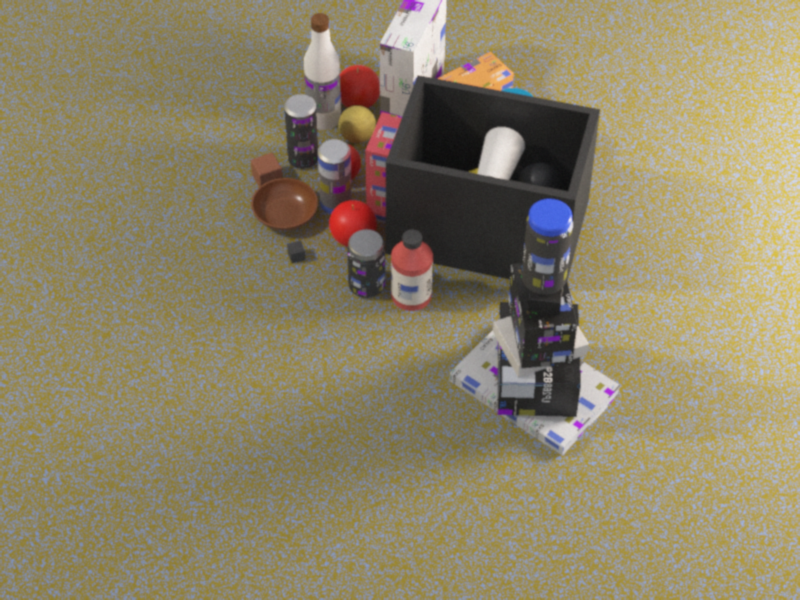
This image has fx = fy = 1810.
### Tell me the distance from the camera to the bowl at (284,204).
303 centimeters

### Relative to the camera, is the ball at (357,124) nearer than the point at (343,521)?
No

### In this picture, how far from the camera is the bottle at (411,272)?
282 centimeters

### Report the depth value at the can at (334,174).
294 centimeters

